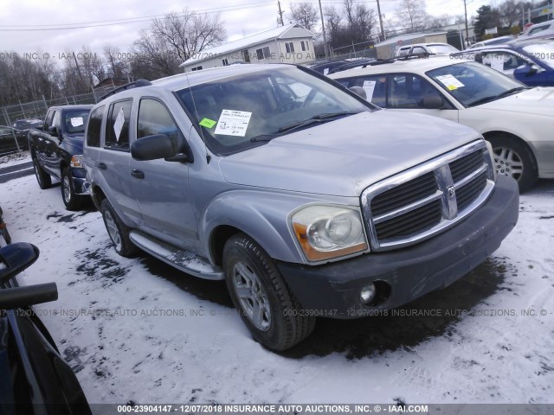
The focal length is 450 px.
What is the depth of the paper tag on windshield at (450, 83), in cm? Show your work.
Edge pixels: (436, 76), (464, 86)
Real size ≈ 37.9 cm
Size in the image = √((464 − 436)² + (86 − 76)²) = 30 px
Distance = focal length × real size / size in the image = 450 × 37.9 / 30 = 568.5 cm
